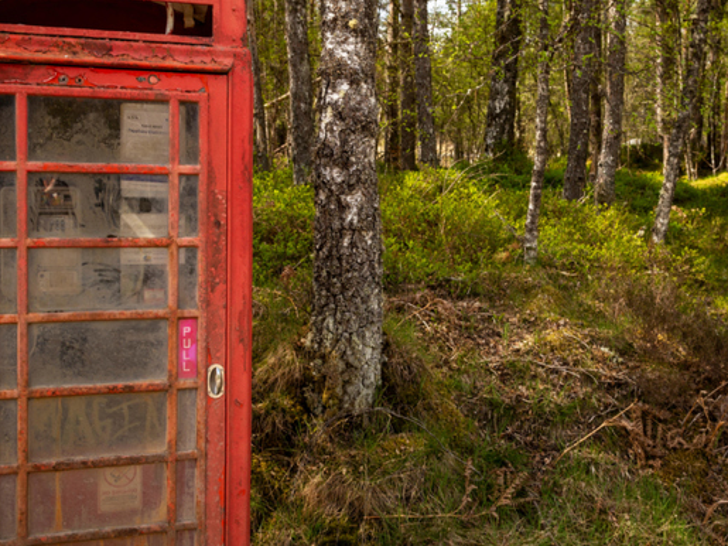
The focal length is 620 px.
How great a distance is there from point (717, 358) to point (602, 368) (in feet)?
3.48

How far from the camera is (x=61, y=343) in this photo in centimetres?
265

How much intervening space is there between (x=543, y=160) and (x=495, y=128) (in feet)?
14.3

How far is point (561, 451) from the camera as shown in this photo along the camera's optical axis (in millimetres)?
4258

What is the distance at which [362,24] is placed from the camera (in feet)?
13.2

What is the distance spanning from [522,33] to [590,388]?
7.93 meters

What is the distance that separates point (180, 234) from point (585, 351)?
392 cm

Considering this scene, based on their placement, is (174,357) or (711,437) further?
(711,437)

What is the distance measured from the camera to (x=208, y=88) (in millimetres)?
2603

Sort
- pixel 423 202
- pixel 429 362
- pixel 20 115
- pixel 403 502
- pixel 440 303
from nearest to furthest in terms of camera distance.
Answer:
pixel 20 115 < pixel 403 502 < pixel 429 362 < pixel 440 303 < pixel 423 202

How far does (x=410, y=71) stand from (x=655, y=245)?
7207 millimetres

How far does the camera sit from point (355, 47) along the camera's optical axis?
13.1 ft

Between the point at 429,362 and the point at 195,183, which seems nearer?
the point at 195,183

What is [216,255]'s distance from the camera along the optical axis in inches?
106

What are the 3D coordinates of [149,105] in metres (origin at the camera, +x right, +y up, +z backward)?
(-0.89, 0.70, -2.58)

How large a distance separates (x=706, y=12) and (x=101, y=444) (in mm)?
9259

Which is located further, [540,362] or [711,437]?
[540,362]

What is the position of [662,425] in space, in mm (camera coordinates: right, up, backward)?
(2106, -1066, -4371)

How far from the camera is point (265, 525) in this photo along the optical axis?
11.8 feet

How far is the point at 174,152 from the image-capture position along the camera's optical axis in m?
2.61

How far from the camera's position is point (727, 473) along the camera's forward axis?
419 cm

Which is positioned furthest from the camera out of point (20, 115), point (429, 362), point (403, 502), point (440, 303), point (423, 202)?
point (423, 202)

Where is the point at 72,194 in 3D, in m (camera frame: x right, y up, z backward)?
(-1.19, 0.33, -2.58)
